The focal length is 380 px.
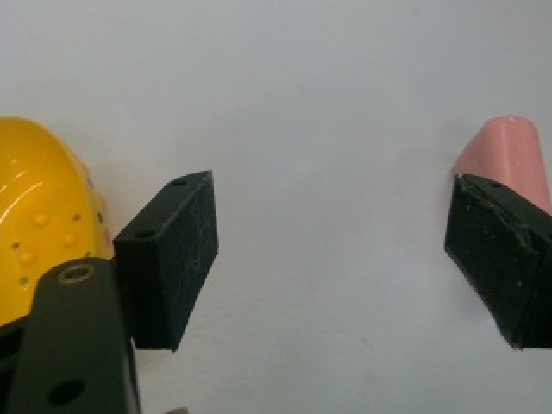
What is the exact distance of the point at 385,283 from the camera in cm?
21.1

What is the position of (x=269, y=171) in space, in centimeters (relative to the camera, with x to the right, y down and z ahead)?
(-0.3, -2.3, 24.5)

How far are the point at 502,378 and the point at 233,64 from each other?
268mm

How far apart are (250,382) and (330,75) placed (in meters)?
0.21

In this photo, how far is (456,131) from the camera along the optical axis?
25.3cm

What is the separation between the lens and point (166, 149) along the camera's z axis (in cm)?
25.5

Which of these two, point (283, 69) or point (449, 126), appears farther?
point (283, 69)

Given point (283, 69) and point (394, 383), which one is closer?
point (394, 383)

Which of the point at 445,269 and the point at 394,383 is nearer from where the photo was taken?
the point at 394,383

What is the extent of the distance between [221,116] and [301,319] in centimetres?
14.8

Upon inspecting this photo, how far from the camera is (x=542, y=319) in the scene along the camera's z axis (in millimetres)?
72

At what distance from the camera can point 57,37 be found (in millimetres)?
299

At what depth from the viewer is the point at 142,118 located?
0.872 ft

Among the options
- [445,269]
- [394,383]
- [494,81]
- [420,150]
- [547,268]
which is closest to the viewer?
[547,268]

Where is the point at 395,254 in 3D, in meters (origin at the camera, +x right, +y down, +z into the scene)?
(0.072, 0.028, 0.218)

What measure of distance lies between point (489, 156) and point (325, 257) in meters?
0.11

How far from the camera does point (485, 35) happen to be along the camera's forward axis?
0.29 meters

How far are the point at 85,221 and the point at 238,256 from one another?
0.08m

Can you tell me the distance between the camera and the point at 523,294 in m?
0.07

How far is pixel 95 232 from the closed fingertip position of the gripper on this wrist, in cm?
11.8

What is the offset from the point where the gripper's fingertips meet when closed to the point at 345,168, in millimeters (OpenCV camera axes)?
(32, -21, 137)

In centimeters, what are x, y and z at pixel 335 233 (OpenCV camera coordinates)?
(3.6, 1.6, 22.5)

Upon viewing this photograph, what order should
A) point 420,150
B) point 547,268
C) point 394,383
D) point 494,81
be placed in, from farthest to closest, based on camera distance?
point 494,81
point 420,150
point 394,383
point 547,268

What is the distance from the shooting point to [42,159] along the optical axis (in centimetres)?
20.9

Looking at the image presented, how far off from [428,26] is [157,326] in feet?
1.03

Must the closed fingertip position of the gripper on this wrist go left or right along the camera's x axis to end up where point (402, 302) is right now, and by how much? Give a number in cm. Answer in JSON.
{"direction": "right", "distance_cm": 5.8}

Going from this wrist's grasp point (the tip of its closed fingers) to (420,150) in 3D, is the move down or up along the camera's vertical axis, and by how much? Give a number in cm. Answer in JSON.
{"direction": "up", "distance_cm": 3.4}
